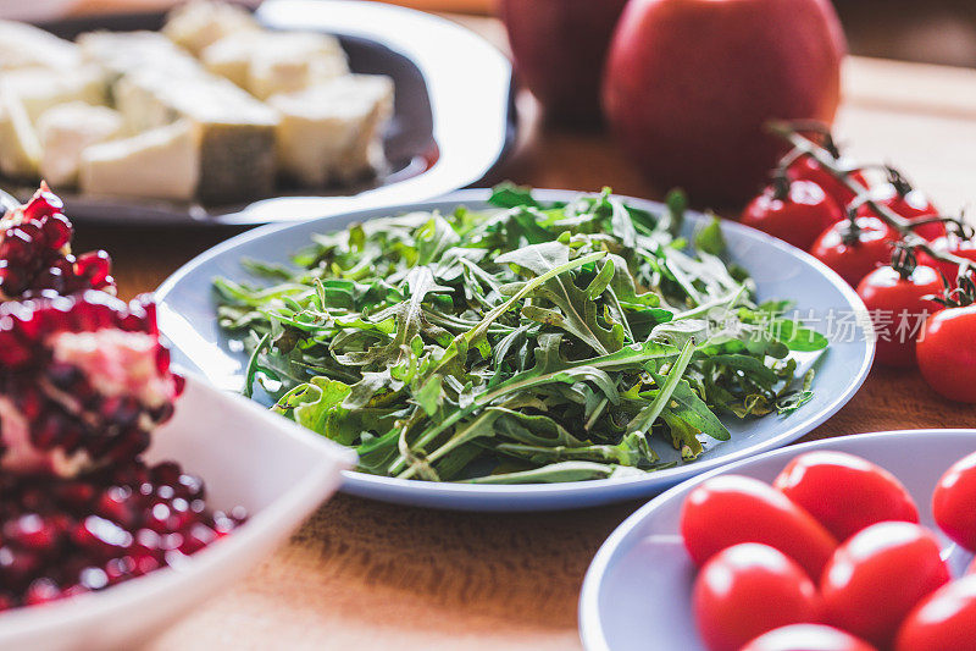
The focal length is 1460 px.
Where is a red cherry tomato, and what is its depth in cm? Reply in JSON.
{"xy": [752, 522], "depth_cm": 32.3}
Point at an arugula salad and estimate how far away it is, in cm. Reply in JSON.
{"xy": [517, 341], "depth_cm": 40.1}
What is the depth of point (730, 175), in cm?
59.2
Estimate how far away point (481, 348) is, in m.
0.397
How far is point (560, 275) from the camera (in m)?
0.407
